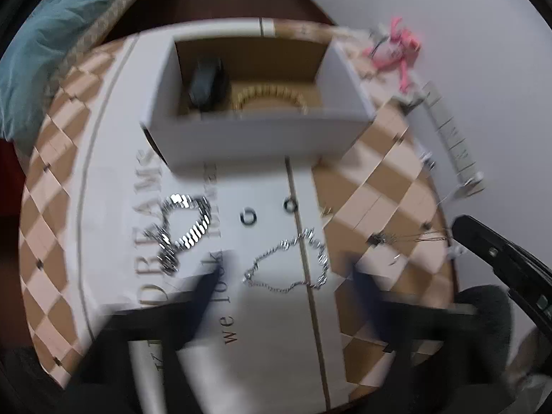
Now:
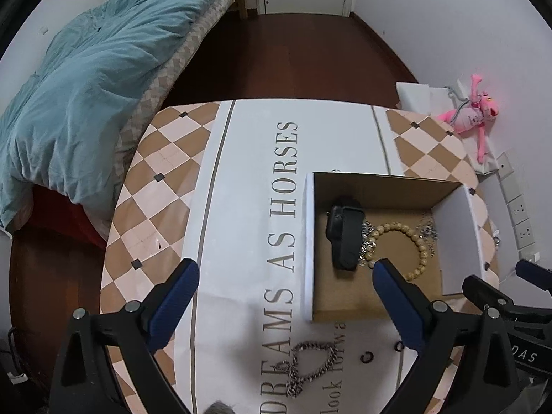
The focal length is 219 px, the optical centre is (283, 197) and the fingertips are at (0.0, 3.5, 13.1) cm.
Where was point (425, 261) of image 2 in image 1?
[305, 113]
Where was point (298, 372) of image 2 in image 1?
[171, 239]
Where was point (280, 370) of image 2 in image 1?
[152, 239]
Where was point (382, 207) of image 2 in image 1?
[255, 77]
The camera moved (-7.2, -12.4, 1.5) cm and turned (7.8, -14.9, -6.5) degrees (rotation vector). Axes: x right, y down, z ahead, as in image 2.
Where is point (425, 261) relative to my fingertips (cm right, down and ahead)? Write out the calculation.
In image 1: (305, 113)
Lens distortion: too large to triangulate
Estimated depth ≈ 20.6 cm
Right of the camera ≈ 16.3 cm
Down from the camera ≈ 7.4 cm
From the fingertips = (right, down, depth) − fingertips = (16.3, 7.4, 20.6) − (0.0, 3.5, 13.1) = (16.3, 3.9, 7.5) cm
Between the fingers? no
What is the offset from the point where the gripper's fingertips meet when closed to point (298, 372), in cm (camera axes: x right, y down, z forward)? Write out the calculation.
In image 1: (171, 239)
Lens distortion: too large to triangulate
Estimated depth ≈ 16.7 cm
Right of the camera ≈ 1.5 cm
Down from the camera ≈ 17.6 cm
From the fingertips = (right, down, depth) − fingertips = (1.5, 17.6, 16.7) − (0.0, 3.5, 13.1) = (1.5, 14.1, 3.6) cm
Between the fingers? no
